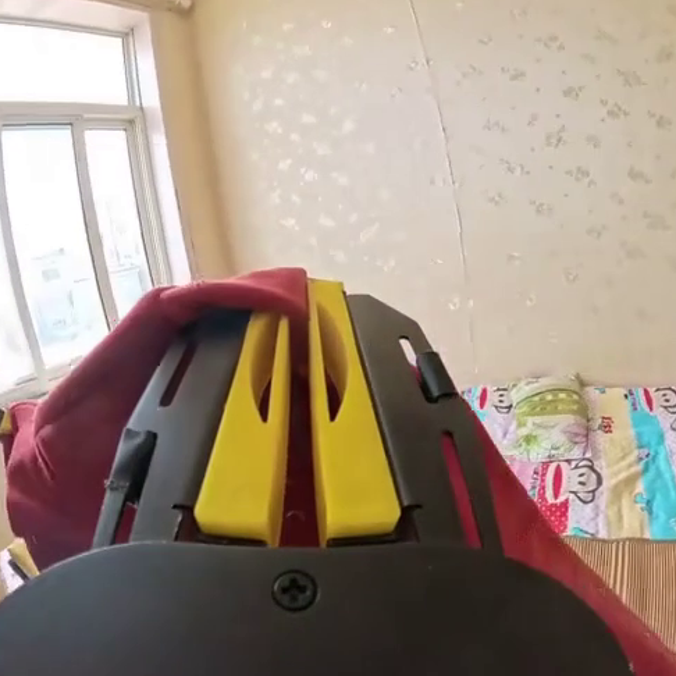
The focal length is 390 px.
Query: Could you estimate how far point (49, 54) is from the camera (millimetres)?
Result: roughly 1482 mm
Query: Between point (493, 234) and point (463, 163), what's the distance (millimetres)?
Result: roughly 312 mm
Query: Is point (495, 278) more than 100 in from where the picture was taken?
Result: no
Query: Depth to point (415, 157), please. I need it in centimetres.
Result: roughly 155.1 cm
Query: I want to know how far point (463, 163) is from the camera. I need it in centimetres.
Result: roughly 144.9 cm
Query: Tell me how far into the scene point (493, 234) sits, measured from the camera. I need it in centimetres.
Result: roughly 149.5 cm
